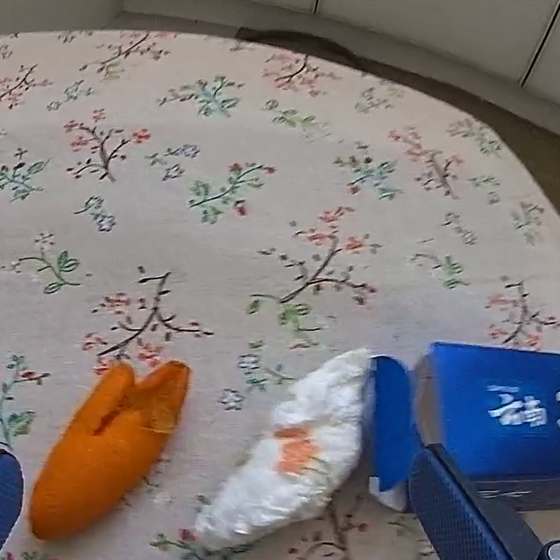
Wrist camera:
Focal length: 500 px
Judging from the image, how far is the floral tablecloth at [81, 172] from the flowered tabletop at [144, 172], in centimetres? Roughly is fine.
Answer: Best guess: 3 cm.
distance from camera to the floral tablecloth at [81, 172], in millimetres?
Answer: Its depth is about 253 mm.
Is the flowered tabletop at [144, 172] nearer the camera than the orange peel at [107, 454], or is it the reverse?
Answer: The orange peel, I think.
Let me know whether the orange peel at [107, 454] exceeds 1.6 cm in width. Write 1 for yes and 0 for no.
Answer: 1
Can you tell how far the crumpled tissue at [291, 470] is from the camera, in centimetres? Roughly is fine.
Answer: It's roughly 16 cm from the lens.
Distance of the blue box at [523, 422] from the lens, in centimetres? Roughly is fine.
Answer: 16 cm from the camera.
